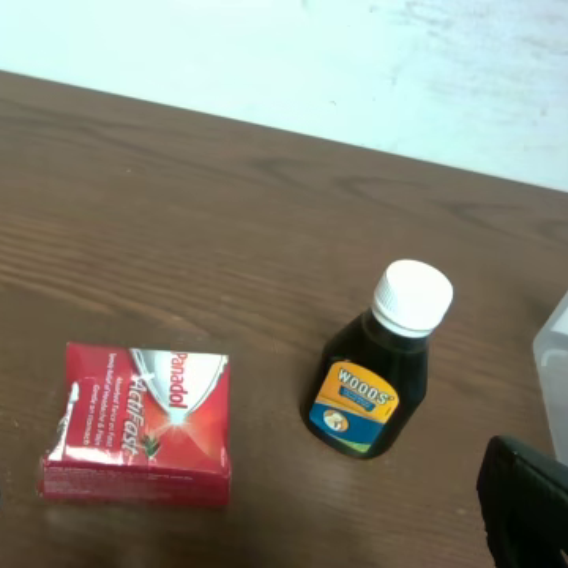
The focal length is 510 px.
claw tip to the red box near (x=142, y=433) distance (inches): 6
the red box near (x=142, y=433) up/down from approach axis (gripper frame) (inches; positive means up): -4
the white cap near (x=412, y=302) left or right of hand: right
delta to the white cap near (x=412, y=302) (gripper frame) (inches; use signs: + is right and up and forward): (3, -1, 5)
